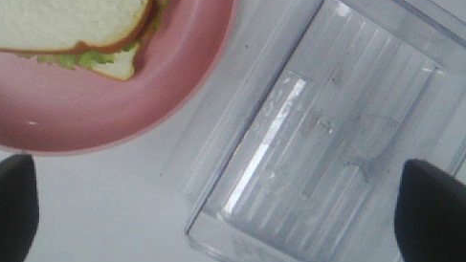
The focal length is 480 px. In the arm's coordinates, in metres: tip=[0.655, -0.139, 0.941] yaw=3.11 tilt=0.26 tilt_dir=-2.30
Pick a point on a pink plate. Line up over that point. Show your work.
Pink plate: pixel (11, 101)
Spot straight below the gripper: (164, 65)
Offset right in the picture ≈ -0.092 m
Offset up in the picture ≈ -0.020 m
Picture right, in the arm's axes = (cos(yaw), sin(yaw)) = (cos(3.11), sin(3.11)) = (-1.000, 0.032)
Picture up, in the arm's axes = (-sin(yaw), cos(yaw)) = (-0.032, -1.000)
Move = offset right × picture right + offset up × picture up = -0.092 × (-1.000, 0.032) + (-0.020) × (-0.032, -1.000) = (0.093, 0.017) m
Target = tip + move = (0.655, -0.139) + (0.093, 0.017) = (0.748, -0.122) m
Length of the move = √(0.093² + 0.017²) = 0.095 m
Lined up to begin with (within 0.02 m)? 0.095 ≥ 0.02, so no
